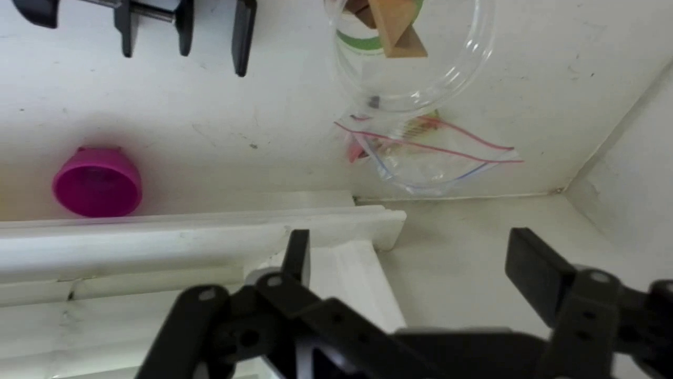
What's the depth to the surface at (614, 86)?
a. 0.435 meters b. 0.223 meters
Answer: a
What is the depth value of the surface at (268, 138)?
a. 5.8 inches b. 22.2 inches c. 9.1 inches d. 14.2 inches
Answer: d
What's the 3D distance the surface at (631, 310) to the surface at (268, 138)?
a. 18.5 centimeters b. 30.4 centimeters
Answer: b
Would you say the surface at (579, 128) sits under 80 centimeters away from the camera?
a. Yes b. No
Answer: a
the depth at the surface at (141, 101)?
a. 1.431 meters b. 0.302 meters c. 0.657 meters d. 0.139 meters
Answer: b
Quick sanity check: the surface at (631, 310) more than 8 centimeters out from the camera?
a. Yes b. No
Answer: a
